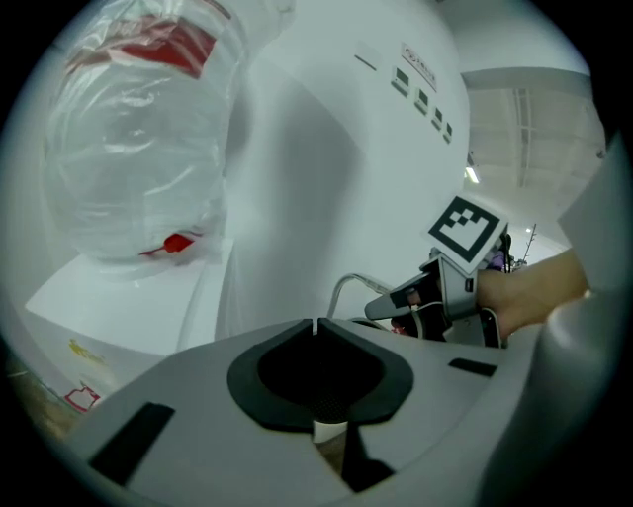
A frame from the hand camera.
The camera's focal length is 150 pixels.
<question>please estimate depth for pixel (406,209)
[cm]</question>
<answer>I'd estimate 48.5 cm.</answer>
<question>pixel (363,196) or pixel (322,291) nearer to camera</question>
<answer>Pixel (363,196) is the nearer one.</answer>
<question>Which of the two, pixel (440,267) or pixel (243,171), is further from the camera?</question>
<answer>I'd go with pixel (243,171).</answer>
<question>As seen in the photo, which lies farther from the camera: pixel (404,263) or pixel (224,203)?</question>
<answer>Pixel (404,263) is further.</answer>
<question>How far is pixel (406,209) away from pixel (322,291)? [cm]</question>
<answer>~41.6 cm</answer>
<question>distance pixel (363,196) and pixel (440,267)
[cm]</question>
<answer>32.7 cm</answer>
